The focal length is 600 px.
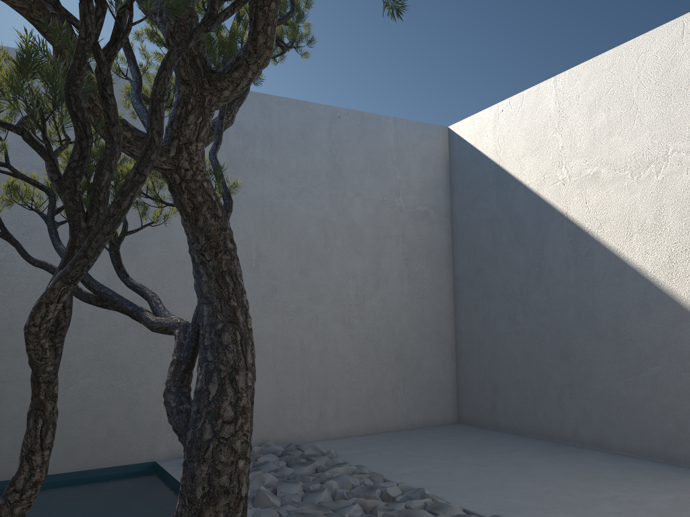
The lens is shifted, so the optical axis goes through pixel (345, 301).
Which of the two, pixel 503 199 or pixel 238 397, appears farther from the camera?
pixel 503 199

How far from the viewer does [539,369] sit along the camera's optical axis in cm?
463

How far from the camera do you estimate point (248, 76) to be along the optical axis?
1.32 meters

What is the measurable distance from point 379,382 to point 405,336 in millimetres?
476

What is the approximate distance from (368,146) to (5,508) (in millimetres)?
4457

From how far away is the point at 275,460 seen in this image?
4.05m

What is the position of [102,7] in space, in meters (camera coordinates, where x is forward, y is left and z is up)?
(0.80, 0.33, 0.40)

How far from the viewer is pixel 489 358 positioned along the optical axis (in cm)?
511

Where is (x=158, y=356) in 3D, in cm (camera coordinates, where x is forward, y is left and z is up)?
(419, 131, -39)

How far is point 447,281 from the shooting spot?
5.49 metres

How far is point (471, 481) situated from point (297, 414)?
1695 millimetres

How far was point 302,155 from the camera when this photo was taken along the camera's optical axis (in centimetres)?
483

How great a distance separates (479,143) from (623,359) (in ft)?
7.42

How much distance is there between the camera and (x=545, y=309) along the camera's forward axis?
458 cm

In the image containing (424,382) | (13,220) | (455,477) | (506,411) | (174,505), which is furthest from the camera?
(424,382)

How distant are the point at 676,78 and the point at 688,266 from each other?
117 centimetres

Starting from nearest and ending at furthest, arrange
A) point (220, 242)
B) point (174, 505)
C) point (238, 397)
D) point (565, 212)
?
1. point (238, 397)
2. point (220, 242)
3. point (174, 505)
4. point (565, 212)

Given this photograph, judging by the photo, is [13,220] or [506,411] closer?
[13,220]

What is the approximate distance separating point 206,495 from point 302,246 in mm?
3603

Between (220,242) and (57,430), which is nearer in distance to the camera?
(220,242)

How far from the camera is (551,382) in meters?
4.52

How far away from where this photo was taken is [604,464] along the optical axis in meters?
3.74

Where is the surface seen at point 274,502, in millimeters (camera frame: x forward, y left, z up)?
(3031, 358, -1022)
